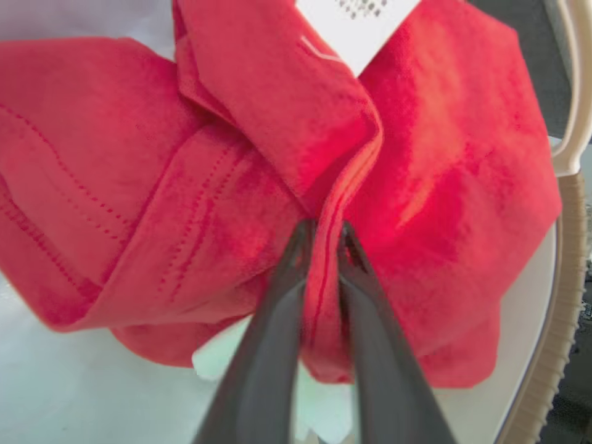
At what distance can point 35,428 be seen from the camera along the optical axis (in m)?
0.131

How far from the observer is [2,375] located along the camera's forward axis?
4.94 inches

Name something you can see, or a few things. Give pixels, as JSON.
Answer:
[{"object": "clothing", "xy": [444, 184]}]

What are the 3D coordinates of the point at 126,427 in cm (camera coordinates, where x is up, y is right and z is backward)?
(-10.4, -8.6, -14.7)

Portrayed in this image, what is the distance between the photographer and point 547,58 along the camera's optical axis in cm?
21.2

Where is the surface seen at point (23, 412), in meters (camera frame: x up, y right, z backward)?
(-0.085, -0.121, -0.129)

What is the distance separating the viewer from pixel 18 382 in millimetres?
129

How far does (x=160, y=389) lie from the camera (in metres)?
0.154

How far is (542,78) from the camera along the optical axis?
22.4 centimetres

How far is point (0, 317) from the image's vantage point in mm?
126

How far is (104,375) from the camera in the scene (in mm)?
145
